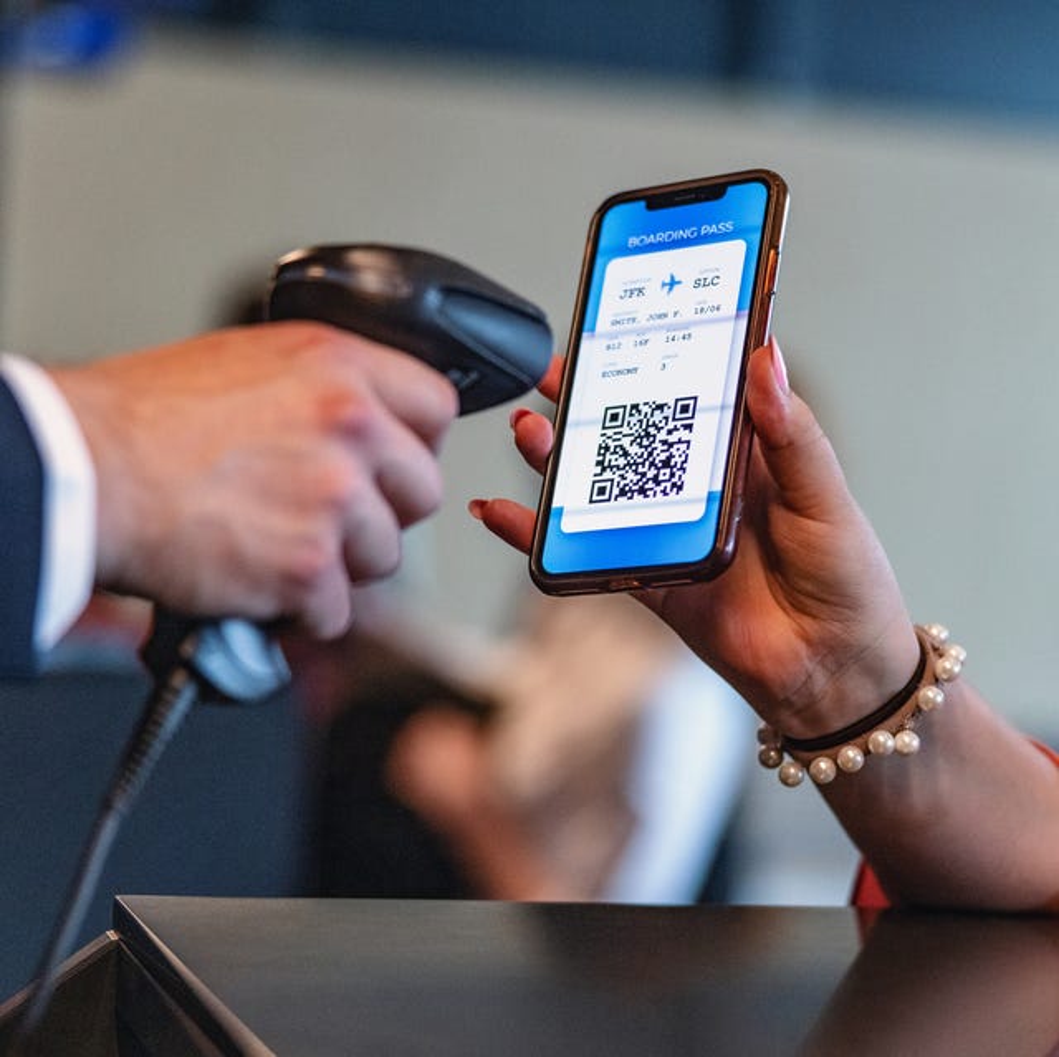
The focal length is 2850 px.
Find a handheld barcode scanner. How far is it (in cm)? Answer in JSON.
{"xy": [422, 313], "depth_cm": 95.0}
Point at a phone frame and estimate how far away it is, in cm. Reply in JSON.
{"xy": [738, 411], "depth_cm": 92.4}
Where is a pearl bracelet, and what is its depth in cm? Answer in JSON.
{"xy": [874, 725], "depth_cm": 98.9}
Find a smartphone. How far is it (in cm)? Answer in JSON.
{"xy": [659, 387], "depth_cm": 94.5}
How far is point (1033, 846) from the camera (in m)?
1.00
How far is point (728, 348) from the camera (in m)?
0.94
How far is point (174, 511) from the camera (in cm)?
86.7
